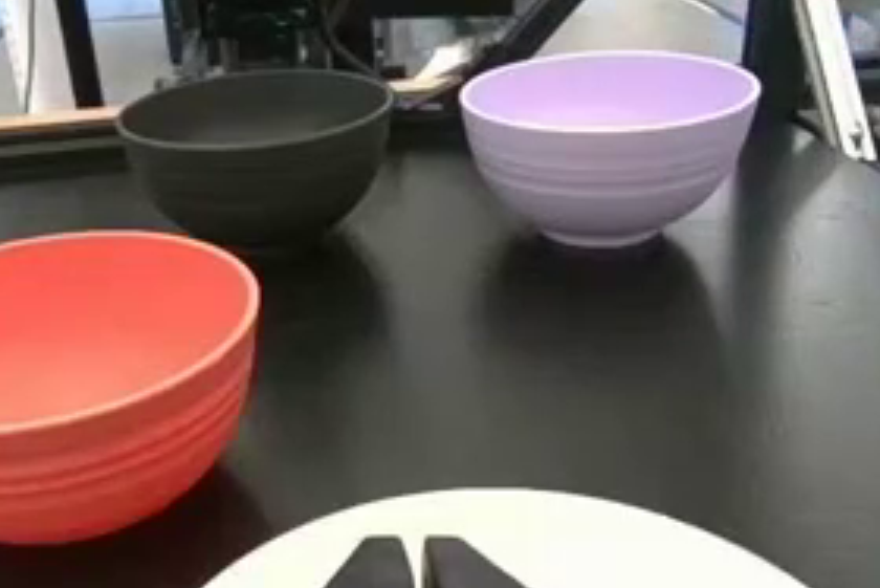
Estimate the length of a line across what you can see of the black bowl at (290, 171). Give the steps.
Physical span ≈ 12.9 cm
Opposite edges: (133, 170), (381, 152)
Span in pixels = √((381 − 133)² + (170 − 152)²) = 249 px
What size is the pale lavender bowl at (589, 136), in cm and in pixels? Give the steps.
Physical span ≈ 13.0 cm
Opposite edges: (473, 149), (740, 149)
Span in pixels = 740 − 473 = 267 px
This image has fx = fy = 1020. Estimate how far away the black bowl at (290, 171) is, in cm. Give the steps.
Distance from the camera = focal length × physical span ÷ span in pixels = 1020 × 12.9 ÷ 249 = 52.8 cm
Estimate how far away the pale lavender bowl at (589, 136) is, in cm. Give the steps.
Distance from the camera = focal length × physical span ÷ span in pixels = 1020 × 13.0 ÷ 267 = 49.7 cm
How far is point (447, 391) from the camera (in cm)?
43.6
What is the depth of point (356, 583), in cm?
9.2
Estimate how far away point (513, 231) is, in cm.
57.8
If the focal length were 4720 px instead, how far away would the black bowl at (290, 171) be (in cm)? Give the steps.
Distance from the camera = focal length × physical span ÷ span in pixels = 4720 × 12.9 ÷ 249 = 244.5 cm
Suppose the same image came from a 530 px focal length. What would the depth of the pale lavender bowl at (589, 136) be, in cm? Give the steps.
Distance from the camera = focal length × physical span ÷ span in pixels = 530 × 13.0 ÷ 267 = 25.8 cm
